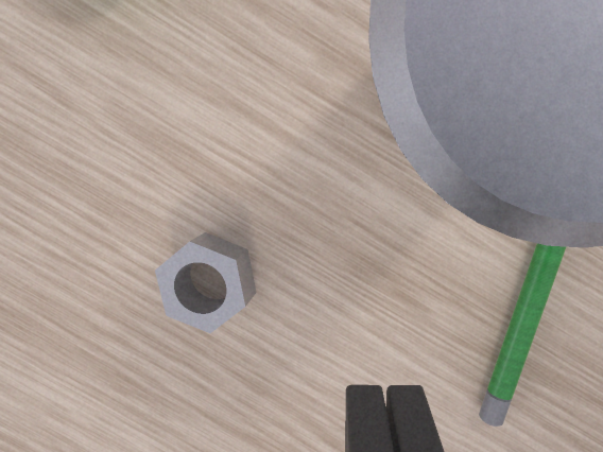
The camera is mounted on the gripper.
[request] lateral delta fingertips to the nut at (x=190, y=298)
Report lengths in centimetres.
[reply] 6.6 left
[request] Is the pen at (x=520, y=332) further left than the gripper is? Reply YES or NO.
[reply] NO.
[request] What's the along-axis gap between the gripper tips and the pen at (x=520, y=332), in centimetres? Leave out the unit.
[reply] 9.3
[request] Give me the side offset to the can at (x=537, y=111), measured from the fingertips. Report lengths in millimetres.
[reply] 14 right
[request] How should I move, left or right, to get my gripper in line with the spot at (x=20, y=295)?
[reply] left
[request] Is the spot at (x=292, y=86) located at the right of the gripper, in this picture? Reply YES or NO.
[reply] NO.
